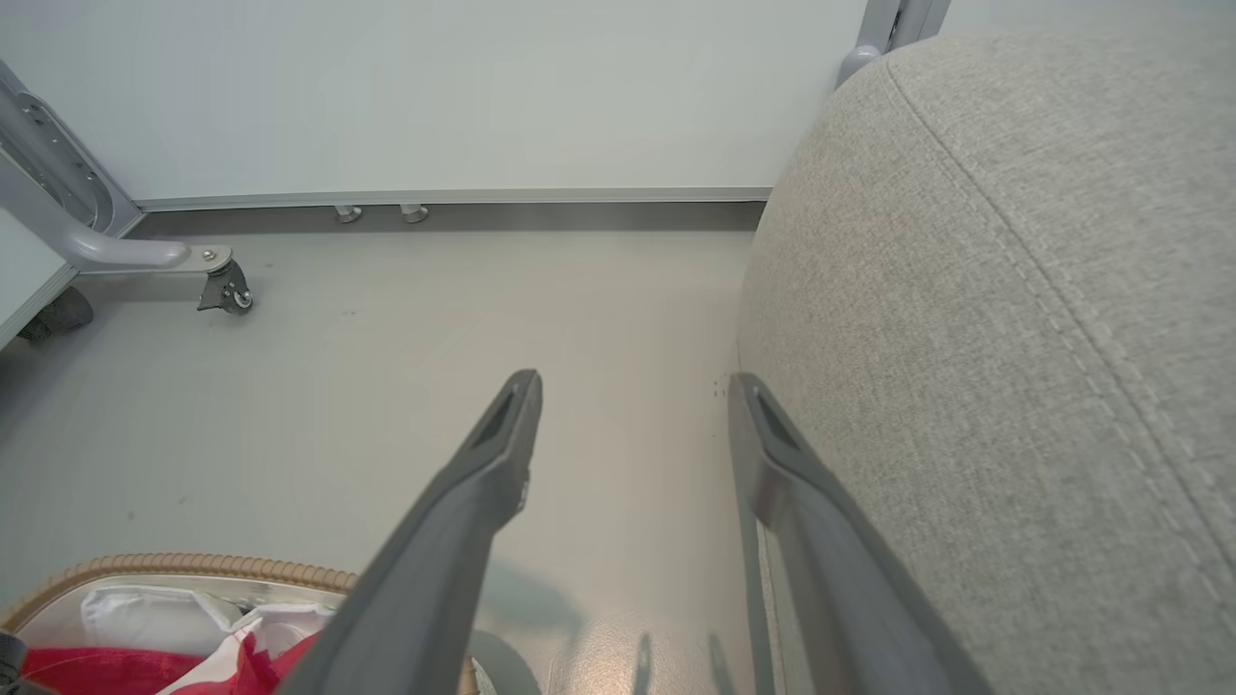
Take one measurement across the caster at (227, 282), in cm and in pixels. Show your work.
True size ~ 6.7 cm
Edges: (224, 310), (230, 260)
Size in the image = sqrt((230 - 224)**2 + (310 - 260)**2) = 50 px
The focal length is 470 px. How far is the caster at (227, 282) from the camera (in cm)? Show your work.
Distance from the camera = focal length * true size / size in the image = 470 * 6.7 / 50 = 63.0 cm
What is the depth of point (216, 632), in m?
0.30
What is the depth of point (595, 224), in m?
0.73
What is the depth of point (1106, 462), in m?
0.10
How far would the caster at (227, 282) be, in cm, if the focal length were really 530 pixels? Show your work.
Distance from the camera = focal length * true size / size in the image = 530 * 6.7 / 50 = 71.0 cm
